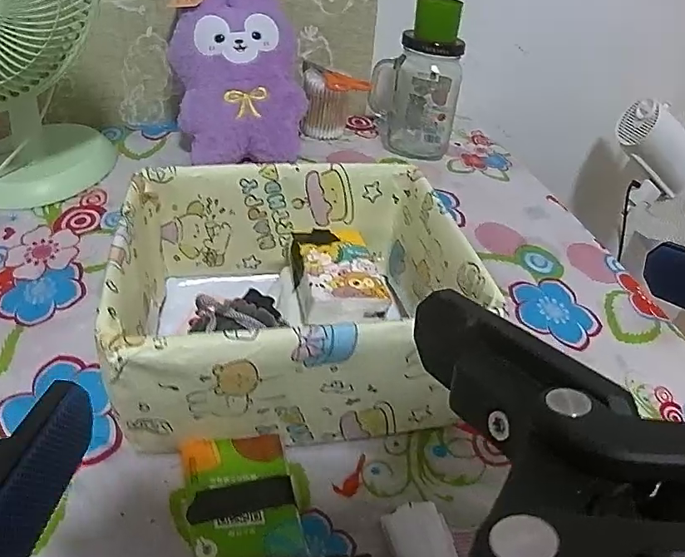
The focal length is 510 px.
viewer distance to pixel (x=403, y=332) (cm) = 22.7
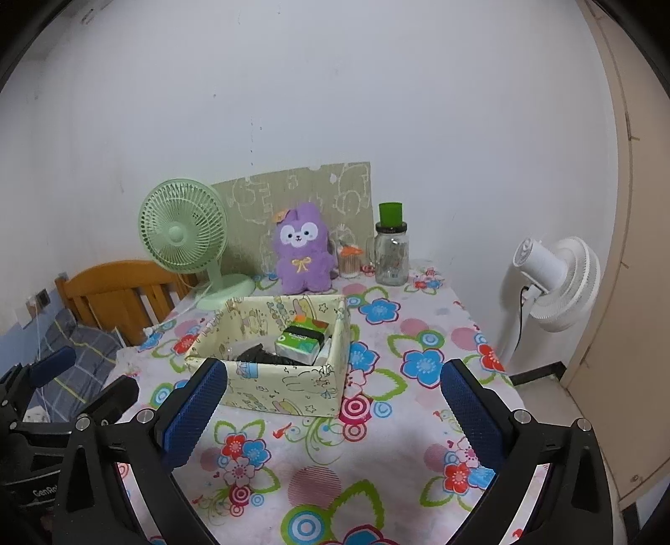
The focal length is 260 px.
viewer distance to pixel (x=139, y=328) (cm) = 82.4
